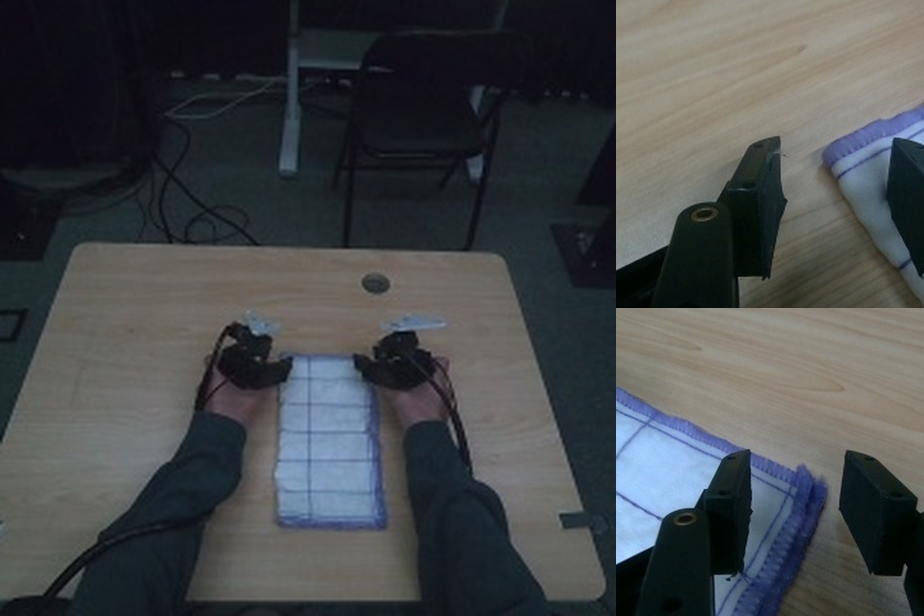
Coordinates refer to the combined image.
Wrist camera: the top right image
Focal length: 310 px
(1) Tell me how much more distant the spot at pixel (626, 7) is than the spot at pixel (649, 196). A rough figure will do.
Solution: 5cm
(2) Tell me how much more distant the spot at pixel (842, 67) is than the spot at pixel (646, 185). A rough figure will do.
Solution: 2cm
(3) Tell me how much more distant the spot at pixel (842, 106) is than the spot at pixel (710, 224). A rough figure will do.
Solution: 6cm
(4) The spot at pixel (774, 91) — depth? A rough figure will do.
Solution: 14cm
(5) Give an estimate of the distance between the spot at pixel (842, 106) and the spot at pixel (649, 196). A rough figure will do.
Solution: 8cm
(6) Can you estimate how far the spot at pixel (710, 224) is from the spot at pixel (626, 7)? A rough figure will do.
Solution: 15cm
